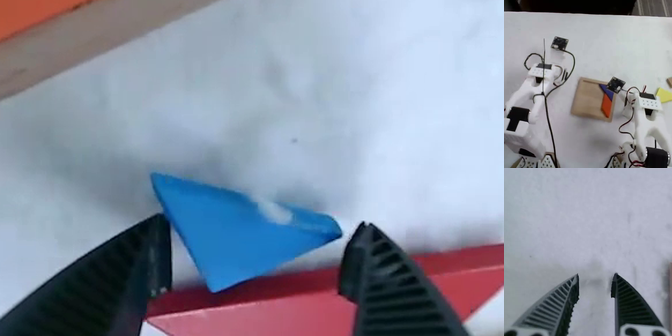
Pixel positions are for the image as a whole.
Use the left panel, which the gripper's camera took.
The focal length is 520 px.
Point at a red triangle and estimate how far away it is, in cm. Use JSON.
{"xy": [323, 326], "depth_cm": 13.3}
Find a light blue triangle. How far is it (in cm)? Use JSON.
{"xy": [236, 227], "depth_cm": 11.7}
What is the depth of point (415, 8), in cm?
11.2
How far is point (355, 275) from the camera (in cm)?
10.9
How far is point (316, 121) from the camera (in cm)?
12.1
